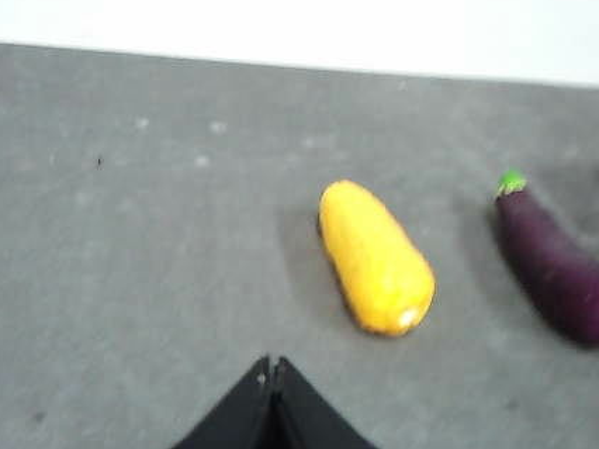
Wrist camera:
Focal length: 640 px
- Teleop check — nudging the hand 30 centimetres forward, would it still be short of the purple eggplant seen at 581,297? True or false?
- False
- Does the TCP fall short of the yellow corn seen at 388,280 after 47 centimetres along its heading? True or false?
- False
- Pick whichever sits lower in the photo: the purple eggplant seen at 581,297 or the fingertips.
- The fingertips
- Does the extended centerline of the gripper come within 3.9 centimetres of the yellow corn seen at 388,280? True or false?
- False
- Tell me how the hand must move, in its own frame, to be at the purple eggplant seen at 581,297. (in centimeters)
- Right: 16.6 centimetres, down: 7.3 centimetres and forward: 19.9 centimetres
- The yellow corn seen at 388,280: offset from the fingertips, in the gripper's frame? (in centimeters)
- Right: 6.0 centimetres, down: 5.8 centimetres and forward: 18.7 centimetres
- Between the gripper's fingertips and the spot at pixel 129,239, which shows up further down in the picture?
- The gripper's fingertips
